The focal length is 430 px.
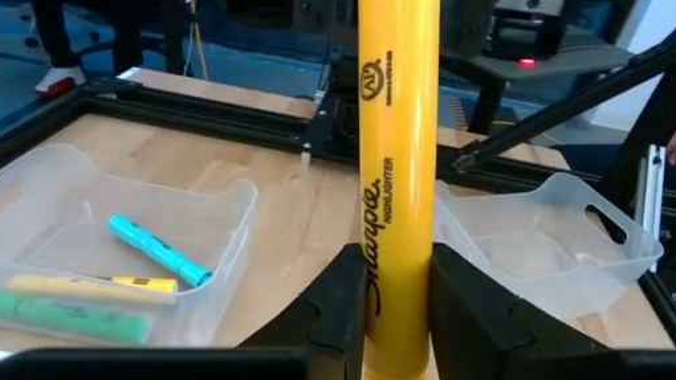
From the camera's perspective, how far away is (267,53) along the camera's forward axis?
3.268 m

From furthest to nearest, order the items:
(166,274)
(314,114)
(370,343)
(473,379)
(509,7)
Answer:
(314,114) → (166,274) → (509,7) → (370,343) → (473,379)

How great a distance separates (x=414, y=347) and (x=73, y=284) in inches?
10.47

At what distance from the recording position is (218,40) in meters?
3.234

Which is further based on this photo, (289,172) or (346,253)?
(289,172)

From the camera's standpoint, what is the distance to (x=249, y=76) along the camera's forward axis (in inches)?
114.21

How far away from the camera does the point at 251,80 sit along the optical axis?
2.861 metres

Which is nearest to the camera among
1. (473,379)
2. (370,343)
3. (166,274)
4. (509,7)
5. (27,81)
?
(473,379)

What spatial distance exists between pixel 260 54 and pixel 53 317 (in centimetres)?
317.3

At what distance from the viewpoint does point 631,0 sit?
102.84 inches

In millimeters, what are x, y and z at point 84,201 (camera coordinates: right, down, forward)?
(-242, 11, 419)

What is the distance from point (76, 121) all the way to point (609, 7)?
126.55 inches

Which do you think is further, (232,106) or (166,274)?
(232,106)

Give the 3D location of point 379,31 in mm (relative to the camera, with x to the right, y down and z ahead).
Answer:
(8, -32, 85)

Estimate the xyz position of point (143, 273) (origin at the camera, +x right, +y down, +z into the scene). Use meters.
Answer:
(-0.170, 0.074, 0.384)

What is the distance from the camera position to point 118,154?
1.749 ft

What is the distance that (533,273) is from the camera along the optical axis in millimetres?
450

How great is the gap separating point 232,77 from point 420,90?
292.7cm

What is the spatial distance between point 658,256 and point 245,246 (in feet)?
1.229

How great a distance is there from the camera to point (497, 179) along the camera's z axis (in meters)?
0.569

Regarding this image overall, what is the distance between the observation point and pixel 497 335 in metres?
0.061

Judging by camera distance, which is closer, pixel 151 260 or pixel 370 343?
pixel 370 343
